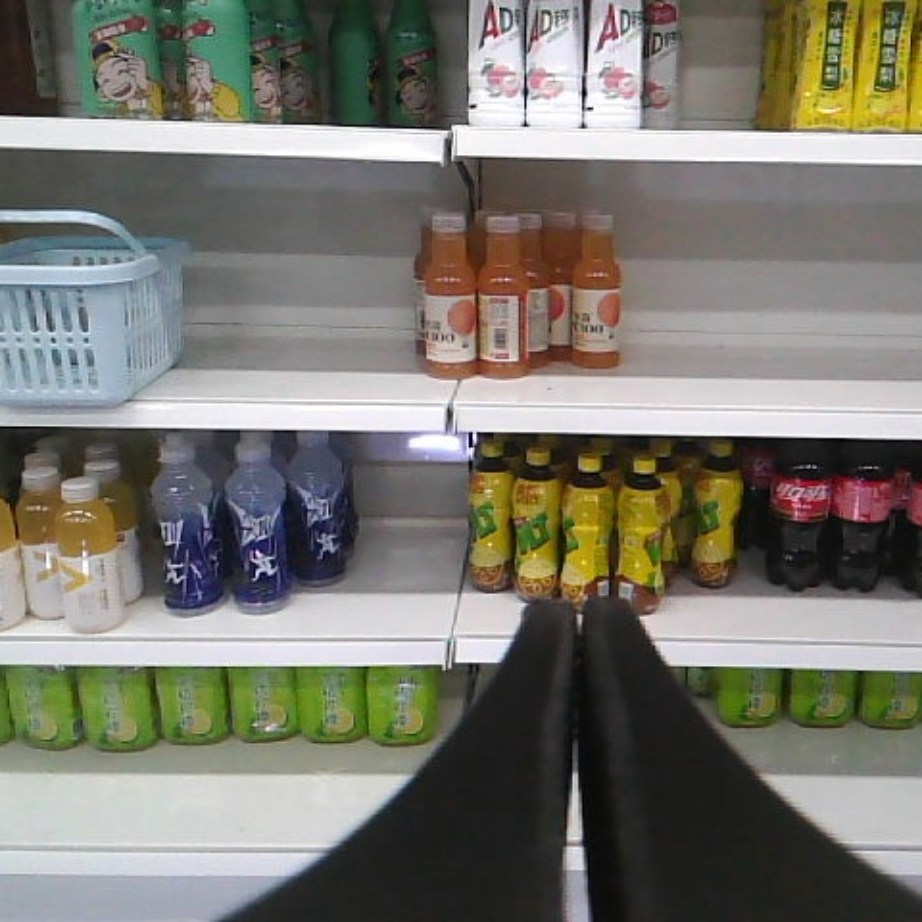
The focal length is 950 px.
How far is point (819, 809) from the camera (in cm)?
124.7
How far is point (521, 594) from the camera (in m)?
1.245
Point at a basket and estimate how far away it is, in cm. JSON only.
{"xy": [72, 317], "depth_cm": 97.7}
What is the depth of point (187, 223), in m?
1.337
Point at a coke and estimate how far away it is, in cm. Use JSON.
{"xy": [801, 465], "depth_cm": 124.5}
